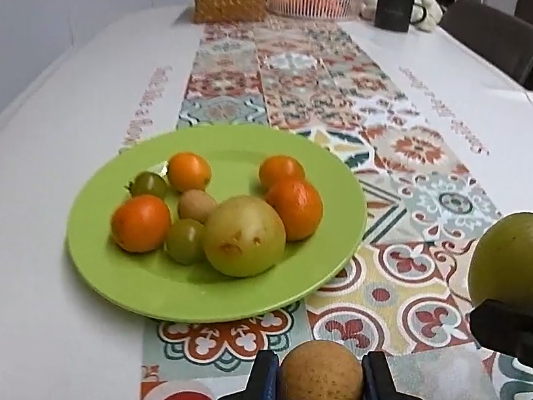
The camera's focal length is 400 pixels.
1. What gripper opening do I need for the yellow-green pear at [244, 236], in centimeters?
5.0 cm.
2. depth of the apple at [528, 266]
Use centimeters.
12.8 cm.
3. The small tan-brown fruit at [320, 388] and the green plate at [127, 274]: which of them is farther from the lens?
The green plate.
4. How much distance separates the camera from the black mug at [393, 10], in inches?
30.2 in.
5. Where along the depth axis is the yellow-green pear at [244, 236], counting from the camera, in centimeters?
21.8 cm.
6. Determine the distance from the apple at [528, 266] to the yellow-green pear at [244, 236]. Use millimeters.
146 mm.
